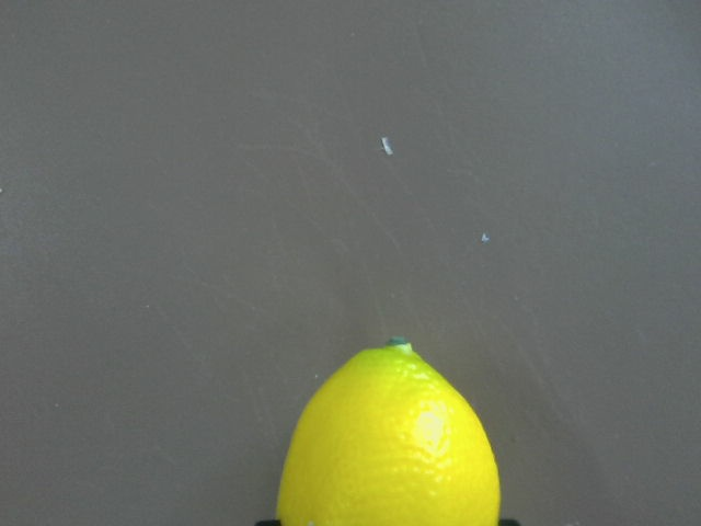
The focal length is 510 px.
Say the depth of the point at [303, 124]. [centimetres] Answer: 20.0 cm
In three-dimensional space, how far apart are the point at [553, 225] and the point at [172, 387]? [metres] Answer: 0.157 m
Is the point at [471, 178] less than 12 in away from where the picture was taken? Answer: yes
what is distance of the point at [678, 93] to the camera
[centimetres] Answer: 19.0 cm
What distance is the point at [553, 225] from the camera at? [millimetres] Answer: 190 mm
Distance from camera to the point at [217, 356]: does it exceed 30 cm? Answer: no
